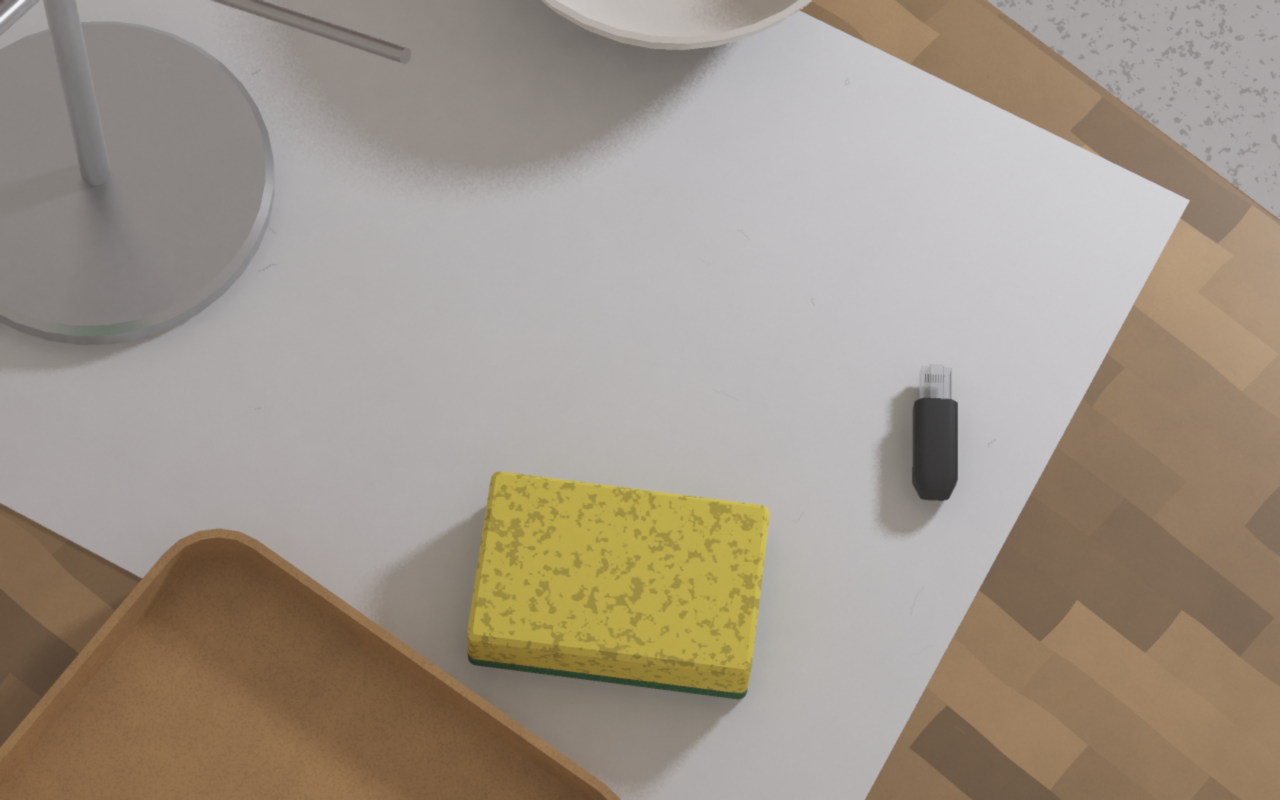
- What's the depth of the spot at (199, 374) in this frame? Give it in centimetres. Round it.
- 143cm
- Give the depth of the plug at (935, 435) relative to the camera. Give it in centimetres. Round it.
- 142cm
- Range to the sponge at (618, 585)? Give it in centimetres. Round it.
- 137cm
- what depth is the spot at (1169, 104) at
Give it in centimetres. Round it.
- 233cm
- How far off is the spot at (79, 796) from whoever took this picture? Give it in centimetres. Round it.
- 136cm
